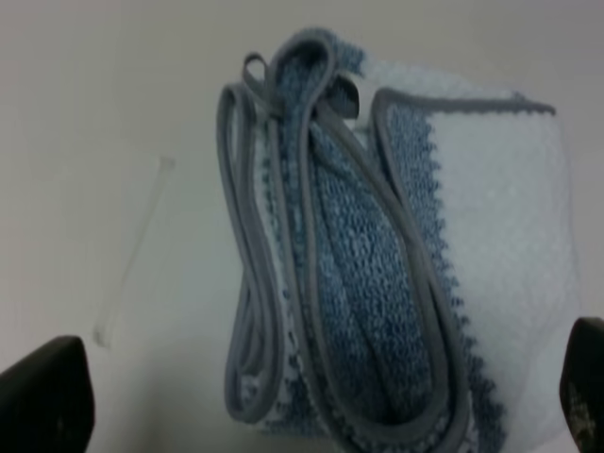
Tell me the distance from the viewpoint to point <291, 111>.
24.0 cm
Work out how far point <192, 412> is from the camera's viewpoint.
23.6 cm
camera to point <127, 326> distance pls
22.9 cm
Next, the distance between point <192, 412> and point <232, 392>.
1.8 cm
